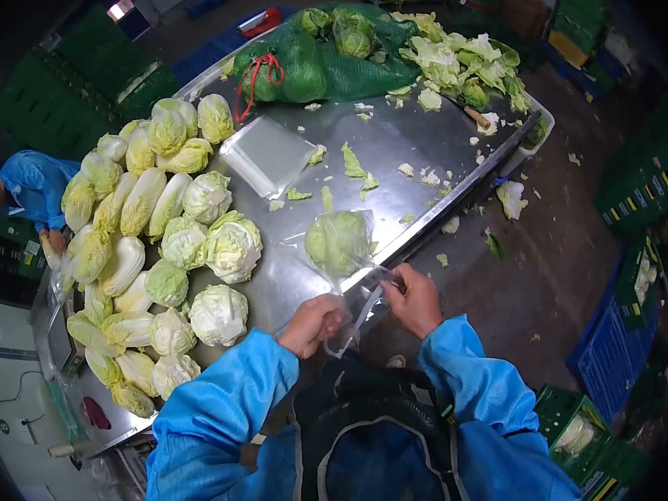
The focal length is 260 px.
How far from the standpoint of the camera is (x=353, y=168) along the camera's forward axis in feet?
2.02

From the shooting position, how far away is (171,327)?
0.49 m

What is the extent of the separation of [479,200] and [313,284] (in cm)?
117.5

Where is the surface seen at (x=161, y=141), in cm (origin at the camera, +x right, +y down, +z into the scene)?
(-49.3, -31.3, 56.2)

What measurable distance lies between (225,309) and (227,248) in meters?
0.13

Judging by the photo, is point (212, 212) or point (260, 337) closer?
point (260, 337)

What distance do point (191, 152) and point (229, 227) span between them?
0.32m

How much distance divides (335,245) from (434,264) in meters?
0.97

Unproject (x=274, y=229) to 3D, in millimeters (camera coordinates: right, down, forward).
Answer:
(-149, -53, 625)

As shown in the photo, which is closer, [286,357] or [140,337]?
[286,357]

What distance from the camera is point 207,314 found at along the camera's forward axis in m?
0.46

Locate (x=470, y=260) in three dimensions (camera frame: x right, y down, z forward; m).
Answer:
(0.742, 0.055, 1.249)

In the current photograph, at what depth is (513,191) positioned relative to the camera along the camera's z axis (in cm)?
123.7

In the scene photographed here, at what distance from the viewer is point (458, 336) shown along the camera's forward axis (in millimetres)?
310

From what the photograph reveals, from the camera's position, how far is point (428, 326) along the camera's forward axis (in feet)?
1.07

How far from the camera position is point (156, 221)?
59.4 cm

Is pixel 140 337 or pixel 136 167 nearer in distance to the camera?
pixel 140 337

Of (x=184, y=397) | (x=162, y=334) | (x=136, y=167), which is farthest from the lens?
(x=136, y=167)

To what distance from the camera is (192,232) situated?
1.781ft

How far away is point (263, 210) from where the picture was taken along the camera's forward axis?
64.4cm

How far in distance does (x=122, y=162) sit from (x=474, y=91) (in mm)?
1174

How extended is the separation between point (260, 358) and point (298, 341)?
59 mm

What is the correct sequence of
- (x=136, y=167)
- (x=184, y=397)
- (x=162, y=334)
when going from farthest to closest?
(x=136, y=167)
(x=162, y=334)
(x=184, y=397)
